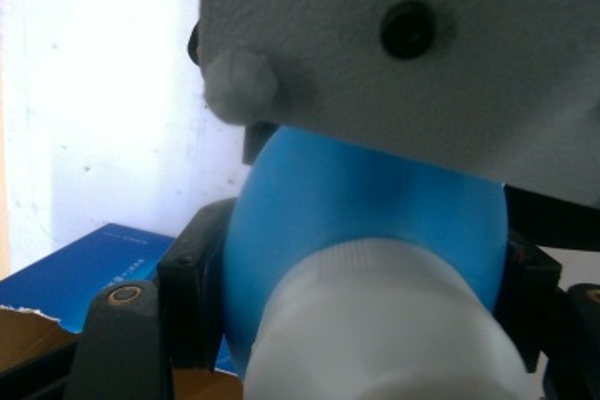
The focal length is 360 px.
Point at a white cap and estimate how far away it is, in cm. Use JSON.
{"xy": [379, 330], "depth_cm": 4.9}
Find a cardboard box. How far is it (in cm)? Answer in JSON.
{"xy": [42, 304], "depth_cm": 25.4}
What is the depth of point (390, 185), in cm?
7.2
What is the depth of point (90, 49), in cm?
34.2
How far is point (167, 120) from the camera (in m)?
0.36
